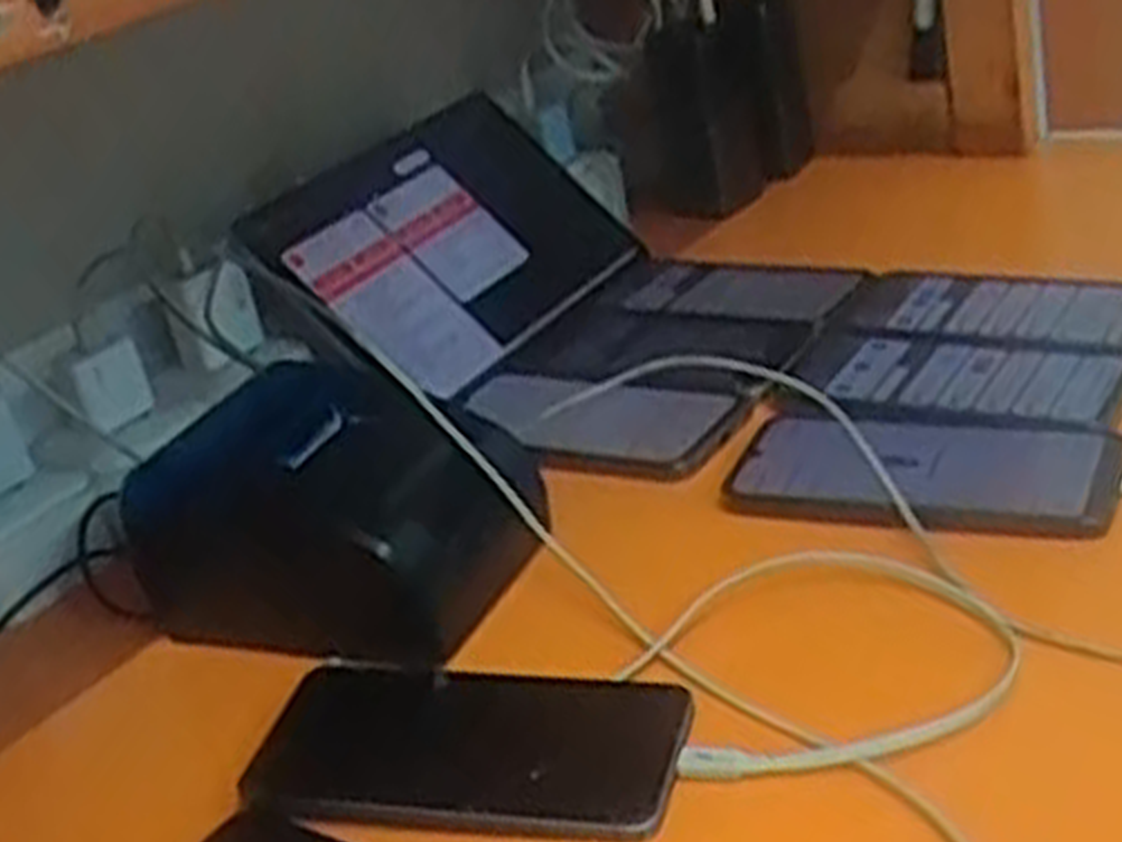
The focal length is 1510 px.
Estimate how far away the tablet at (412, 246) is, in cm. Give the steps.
Endpoints: (234, 227), (640, 251)
Physical size ≈ 25.3 cm
Size in the image = √((640 − 234)² + (251 − 227)²) = 407 px
Depth = focal length × physical size / size in the image = 1510 × 25.3 / 407 = 93.9 cm
